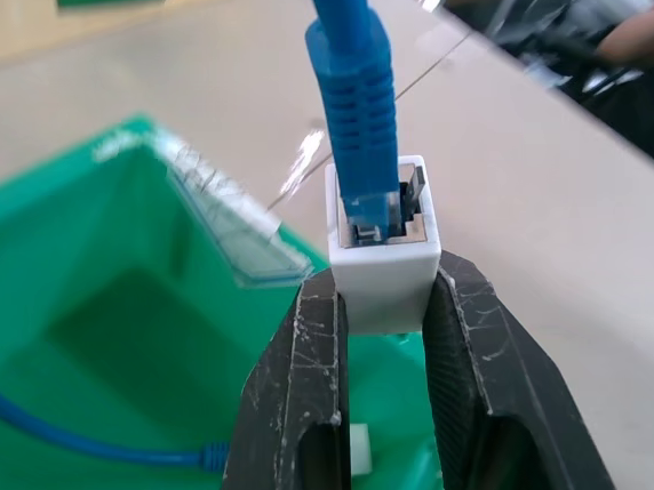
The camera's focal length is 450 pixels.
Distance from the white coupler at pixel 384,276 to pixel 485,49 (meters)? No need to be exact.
roughly 0.55 m
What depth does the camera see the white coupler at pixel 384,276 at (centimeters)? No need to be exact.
roughly 8 cm
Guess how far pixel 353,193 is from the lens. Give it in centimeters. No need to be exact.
roughly 7 cm
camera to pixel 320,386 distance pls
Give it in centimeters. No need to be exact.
roughly 6 cm
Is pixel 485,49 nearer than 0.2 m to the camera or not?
no
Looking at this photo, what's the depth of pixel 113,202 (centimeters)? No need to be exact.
roughly 17 cm
